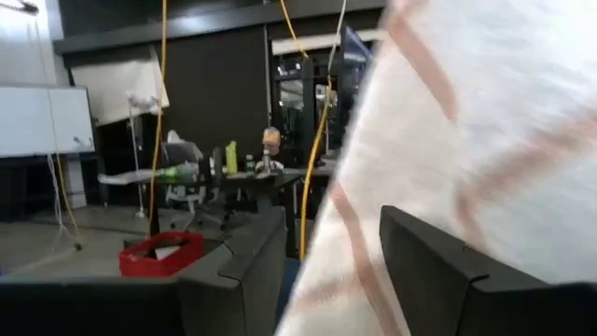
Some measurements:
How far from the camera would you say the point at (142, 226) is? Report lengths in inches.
about 140.8 inches
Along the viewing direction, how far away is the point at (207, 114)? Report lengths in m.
about 3.415 meters
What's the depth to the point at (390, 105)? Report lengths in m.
about 0.127 meters
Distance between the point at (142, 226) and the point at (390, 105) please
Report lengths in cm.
about 401.1 centimeters
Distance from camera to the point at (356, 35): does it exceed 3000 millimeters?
no
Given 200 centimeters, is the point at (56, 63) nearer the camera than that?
no
